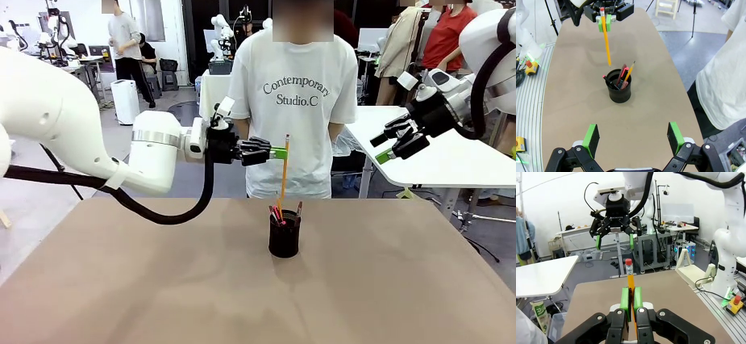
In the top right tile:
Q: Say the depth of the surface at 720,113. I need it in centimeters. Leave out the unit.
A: 48.3
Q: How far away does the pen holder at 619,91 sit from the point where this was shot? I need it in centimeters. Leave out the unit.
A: 40.8
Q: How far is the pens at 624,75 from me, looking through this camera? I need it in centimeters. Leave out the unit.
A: 42.8
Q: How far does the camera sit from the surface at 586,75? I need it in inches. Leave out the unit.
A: 21.2
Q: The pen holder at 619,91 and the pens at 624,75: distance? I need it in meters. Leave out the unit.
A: 0.058
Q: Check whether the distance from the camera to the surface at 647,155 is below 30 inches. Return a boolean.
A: true
